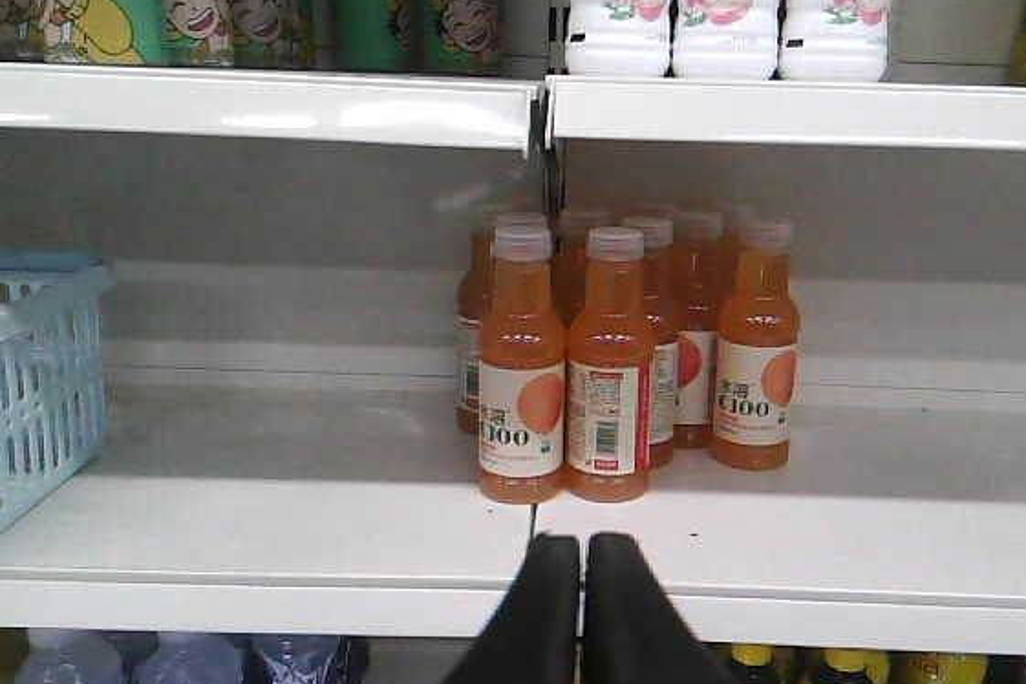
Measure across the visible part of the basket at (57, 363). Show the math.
True span: about 18.0 cm
Opposite edges: (57, 253), (57, 485)
Span in pixels = 485 - 253 = 232 px
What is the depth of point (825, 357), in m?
0.88
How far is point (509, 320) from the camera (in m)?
0.63
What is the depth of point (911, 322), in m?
0.86
